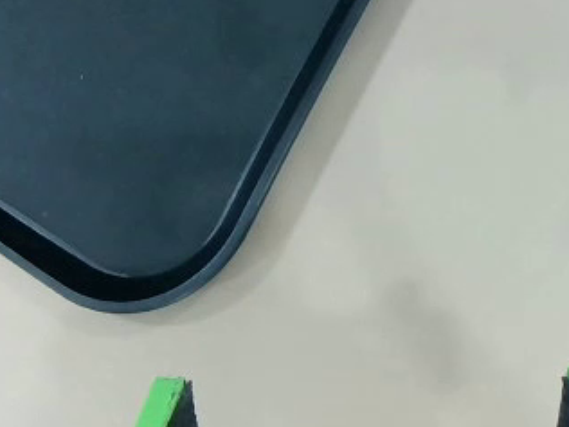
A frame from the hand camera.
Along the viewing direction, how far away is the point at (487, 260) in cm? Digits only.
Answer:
24.1
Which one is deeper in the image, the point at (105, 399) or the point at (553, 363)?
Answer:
point at (105, 399)
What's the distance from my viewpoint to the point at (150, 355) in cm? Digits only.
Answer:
26.5
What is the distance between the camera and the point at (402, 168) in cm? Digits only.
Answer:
25.1
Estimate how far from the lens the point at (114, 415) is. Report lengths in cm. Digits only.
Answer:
26.6
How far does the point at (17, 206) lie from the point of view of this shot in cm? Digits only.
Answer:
28.3
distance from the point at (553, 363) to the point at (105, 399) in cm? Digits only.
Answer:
18.6
